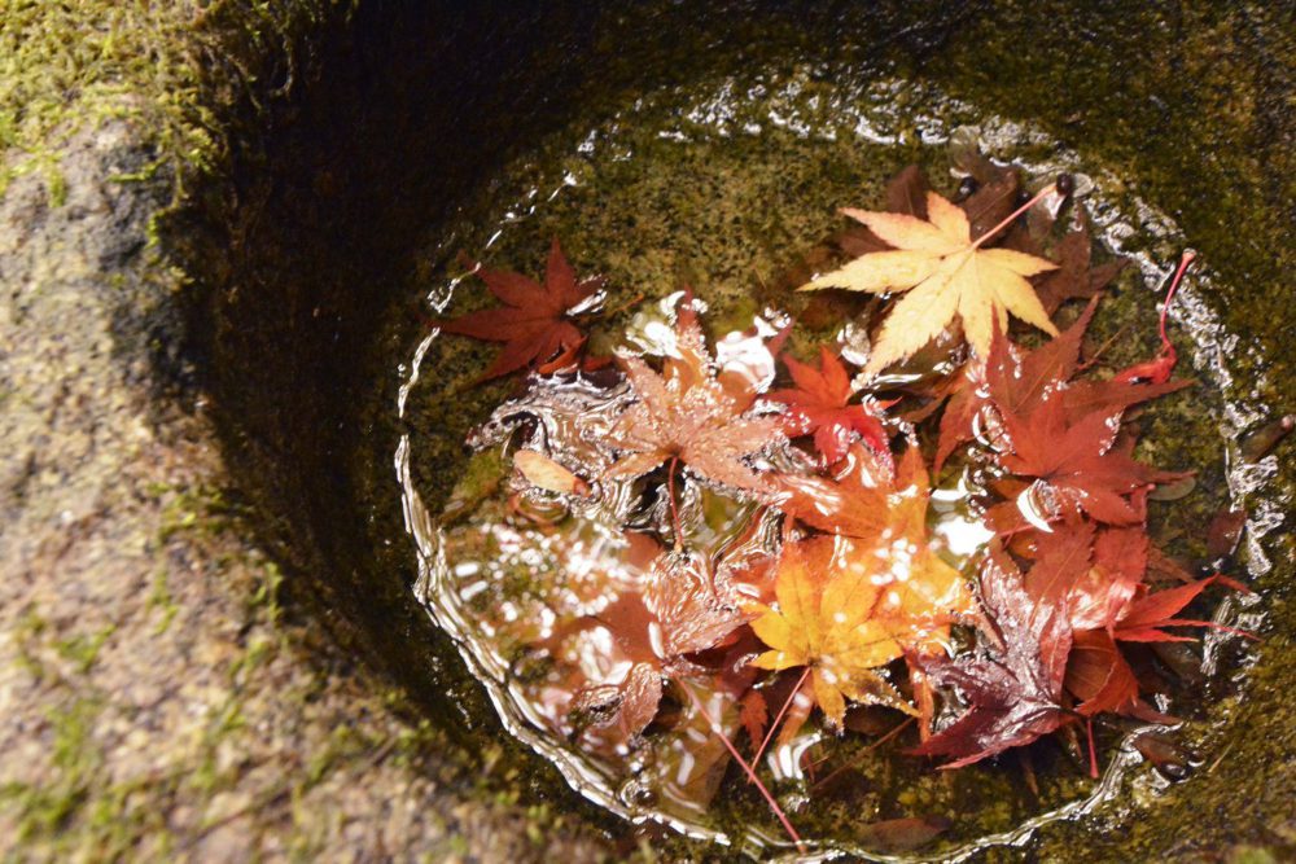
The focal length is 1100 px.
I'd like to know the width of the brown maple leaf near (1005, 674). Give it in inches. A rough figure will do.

2 inches

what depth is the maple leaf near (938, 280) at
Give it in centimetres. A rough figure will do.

33 centimetres

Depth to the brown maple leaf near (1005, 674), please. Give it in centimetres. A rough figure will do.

29 centimetres

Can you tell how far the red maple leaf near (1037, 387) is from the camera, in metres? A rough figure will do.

0.32 metres

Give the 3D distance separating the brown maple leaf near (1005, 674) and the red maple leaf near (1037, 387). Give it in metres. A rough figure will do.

0.09 metres

